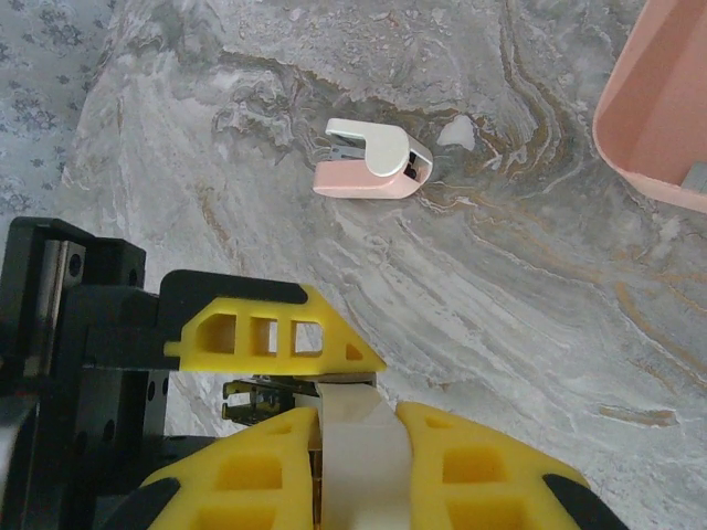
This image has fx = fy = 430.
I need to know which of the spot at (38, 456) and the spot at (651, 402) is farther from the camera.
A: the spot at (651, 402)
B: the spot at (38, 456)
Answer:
A
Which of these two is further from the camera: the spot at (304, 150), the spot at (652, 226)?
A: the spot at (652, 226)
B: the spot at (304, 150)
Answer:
B
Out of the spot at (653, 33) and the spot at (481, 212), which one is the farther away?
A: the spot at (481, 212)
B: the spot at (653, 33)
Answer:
A
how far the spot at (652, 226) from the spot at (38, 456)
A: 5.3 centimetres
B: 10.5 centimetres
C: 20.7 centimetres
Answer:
C
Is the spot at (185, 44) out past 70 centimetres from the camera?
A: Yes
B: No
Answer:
B
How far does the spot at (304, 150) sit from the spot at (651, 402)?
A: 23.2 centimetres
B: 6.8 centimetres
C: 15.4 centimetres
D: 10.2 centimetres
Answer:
A
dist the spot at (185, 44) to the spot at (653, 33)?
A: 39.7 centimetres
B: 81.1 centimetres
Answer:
A
